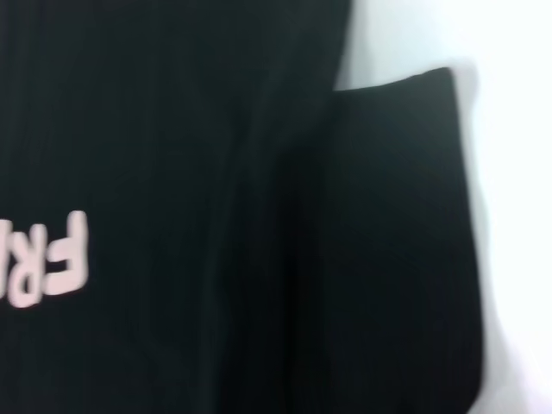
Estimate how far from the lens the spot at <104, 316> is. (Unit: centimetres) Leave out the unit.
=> 28.7
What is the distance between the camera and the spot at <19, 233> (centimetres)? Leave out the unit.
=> 34.0
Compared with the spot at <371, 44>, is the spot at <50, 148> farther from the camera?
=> yes
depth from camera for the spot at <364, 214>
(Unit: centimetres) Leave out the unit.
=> 22.3
